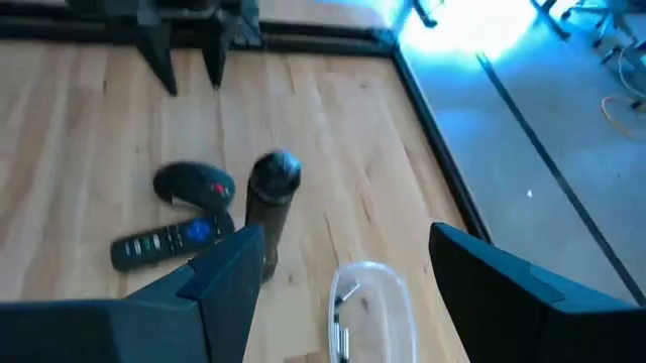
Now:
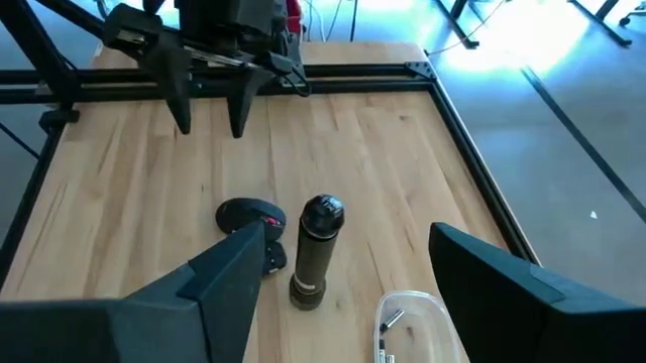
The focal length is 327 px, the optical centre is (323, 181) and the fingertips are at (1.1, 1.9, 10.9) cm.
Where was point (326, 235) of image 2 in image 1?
[279, 198]
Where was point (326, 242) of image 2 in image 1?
[279, 208]
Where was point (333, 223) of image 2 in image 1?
[287, 184]
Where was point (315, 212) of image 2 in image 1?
[266, 170]
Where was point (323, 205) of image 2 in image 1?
[277, 163]
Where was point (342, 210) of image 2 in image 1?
[299, 170]
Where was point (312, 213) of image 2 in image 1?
[262, 171]
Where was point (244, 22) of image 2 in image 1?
out of view
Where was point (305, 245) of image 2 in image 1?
[255, 212]
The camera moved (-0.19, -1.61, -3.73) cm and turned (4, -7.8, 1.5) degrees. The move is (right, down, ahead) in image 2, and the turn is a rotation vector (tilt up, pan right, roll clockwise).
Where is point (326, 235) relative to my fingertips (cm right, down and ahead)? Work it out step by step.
Same point in image 1: (279, 198)
Lens distortion: small
Without the rotation = (279, 198) rotated by (-4, 7.8, -1.5) degrees = (324, 221)
Shift in y = 221 − 235 = -14 px
Pixels from centre = 221 − 181 = 40 px
Depth = (focal length × move down − pixels from centre × move ahead) / shift = (327 × (-1.61) − 40 × (-3.73)) / (-14) = (-526.47 − (-149.2)) / (-14) = -377.27 / (-14) = 26.9 cm
Right of the camera = (x − centre x) × depth / focal length = (326 − 323) × 26.9 / 327 = 0.2 cm
Down from the camera = (y − centre y) × depth / focal length = (235 − 181) × 26.9 / 327 = 4.4 cm
Offset = (right, down, depth) − fingertips = (0.2, 4.4, 26.9) − (1.1, 1.9, 10.9) = (-0.9, 2.5, 16.0) cm
Would the fingertips close on that exact spot? no
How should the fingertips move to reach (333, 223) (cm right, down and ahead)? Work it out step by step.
Same point in image 1: (287, 184)
Lens distortion: small
Without the rotation = (287, 184) rotated by (-4, 7.8, -1.5) degrees = (332, 207)
Shift in y = 207 − 223 = -16 px
Pixels from centre = 207 − 181 = 26 px
Depth = (focal length × move down − pixels from centre × move ahead) / shift = (327 × (-1.61) − 26 × (-3.73)) / (-16) = (-526.47 − (-96.98)) / (-16) = -429.49 / (-16) = 26.8 cm
Right of the camera = (x − centre x) × depth / focal length = (333 − 323) × 26.8 / 327 = 0.8 cm
Down from the camera = (y − centre y) × depth / focal length = (223 − 181) × 26.8 / 327 = 3.4 cm
Offset = (right, down, depth) − fingertips = (0.8, 3.4, 26.8) − (1.1, 1.9, 10.9) = (-0.3, 1.5, 15.9) cm
Would the fingertips close on that exact spot? no
